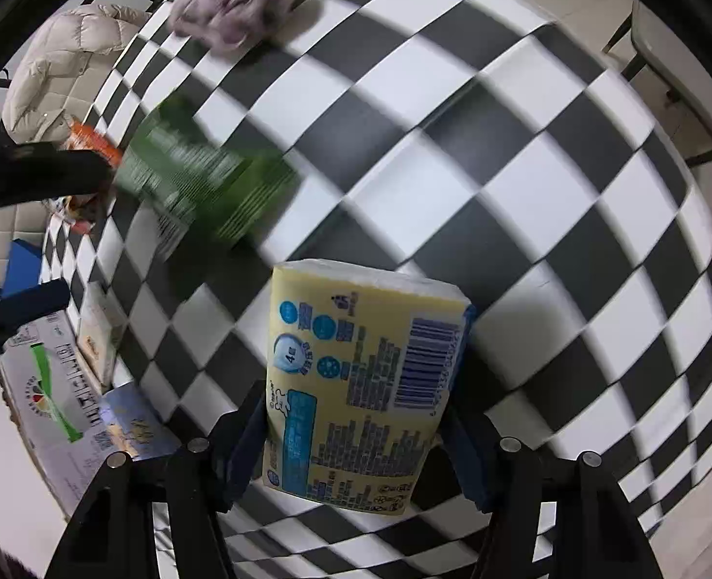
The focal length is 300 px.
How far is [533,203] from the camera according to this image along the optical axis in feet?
0.35

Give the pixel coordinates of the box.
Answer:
[43,395]

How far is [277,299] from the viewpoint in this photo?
0.272 ft

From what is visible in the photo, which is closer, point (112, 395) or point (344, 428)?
point (344, 428)

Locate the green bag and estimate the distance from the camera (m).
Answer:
(195, 177), 0.108 m

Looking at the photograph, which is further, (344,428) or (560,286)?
(560,286)

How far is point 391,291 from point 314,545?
222 millimetres

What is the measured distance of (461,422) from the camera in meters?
0.08

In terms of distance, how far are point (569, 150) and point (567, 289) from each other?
2.49 inches

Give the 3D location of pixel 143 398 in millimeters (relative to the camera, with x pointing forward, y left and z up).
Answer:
(186, 173, -85)

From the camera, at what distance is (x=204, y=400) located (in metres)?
0.17

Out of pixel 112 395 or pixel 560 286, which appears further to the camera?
pixel 112 395

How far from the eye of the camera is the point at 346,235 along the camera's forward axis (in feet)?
0.43

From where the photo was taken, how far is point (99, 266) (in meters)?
0.19

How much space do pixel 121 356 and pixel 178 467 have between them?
0.21 m

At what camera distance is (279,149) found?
0.438ft

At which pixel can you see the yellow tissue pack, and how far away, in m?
(359,391), 0.084 m

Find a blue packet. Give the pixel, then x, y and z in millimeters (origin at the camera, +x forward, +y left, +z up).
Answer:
(131, 424), at (162, 170, -99)

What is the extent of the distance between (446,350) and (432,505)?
0.411 feet

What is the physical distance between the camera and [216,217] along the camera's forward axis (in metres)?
0.12

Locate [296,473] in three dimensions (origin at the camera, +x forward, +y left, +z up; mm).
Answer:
(92, 21, -66)
